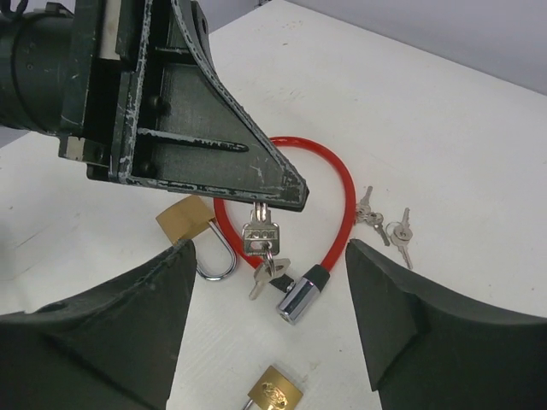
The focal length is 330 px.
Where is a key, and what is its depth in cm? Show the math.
Position in the image: (261, 232)
Opposite edges: (261, 203), (261, 255)
Span in pixels = 255 − 203 = 52 px
Physical span ≈ 2.5 cm
Distance = focal length × physical span ÷ span in pixels = 330 × 2.5 ÷ 52 = 15.9 cm
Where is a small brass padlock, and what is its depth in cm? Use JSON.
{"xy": [272, 393], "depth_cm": 27.5}
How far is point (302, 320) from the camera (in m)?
0.320
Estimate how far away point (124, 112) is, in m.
0.142
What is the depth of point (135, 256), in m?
0.378
